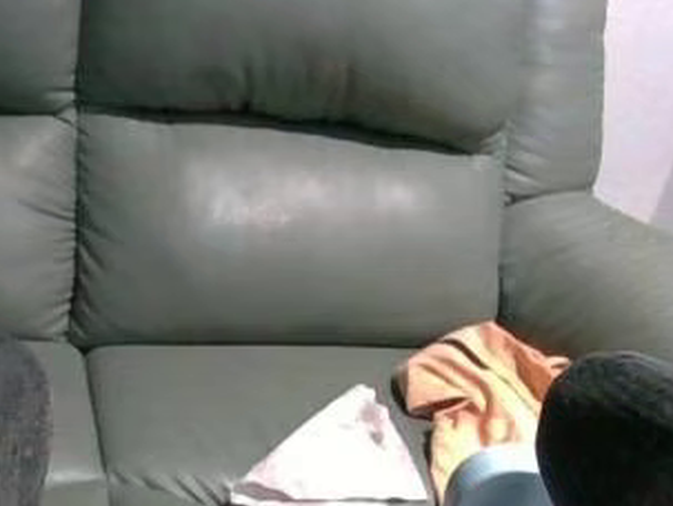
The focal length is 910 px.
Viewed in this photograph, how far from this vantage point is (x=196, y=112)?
0.99m

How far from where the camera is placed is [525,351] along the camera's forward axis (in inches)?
38.08

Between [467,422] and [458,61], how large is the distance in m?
0.41

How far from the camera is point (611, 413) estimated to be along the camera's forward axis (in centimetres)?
9.1

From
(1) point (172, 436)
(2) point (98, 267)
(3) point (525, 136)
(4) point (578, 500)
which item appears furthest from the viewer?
(3) point (525, 136)

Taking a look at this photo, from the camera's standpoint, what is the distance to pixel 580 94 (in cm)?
119.6

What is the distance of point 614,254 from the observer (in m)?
1.05

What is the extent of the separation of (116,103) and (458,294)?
17.45 inches

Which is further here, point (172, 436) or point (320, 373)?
point (320, 373)

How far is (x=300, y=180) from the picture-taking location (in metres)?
1.01

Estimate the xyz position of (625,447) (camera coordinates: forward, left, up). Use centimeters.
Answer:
(8.8, -2.7, -1.9)

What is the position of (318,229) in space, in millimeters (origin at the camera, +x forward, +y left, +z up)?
(995, 22, 24)

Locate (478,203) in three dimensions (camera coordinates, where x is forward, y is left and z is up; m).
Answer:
(1.103, -0.165, 0.057)

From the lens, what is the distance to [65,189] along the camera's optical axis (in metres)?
0.93

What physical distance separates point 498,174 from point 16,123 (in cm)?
57.2

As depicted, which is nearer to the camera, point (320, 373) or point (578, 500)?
point (578, 500)

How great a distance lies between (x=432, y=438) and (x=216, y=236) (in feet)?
1.00

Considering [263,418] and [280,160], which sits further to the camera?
[280,160]

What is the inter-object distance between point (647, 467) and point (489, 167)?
3.483 feet

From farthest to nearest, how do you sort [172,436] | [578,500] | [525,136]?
[525,136] → [172,436] → [578,500]

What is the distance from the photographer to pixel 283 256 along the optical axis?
3.201 feet

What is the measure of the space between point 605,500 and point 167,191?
2.912 ft

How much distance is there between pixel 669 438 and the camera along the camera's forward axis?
0.08 metres
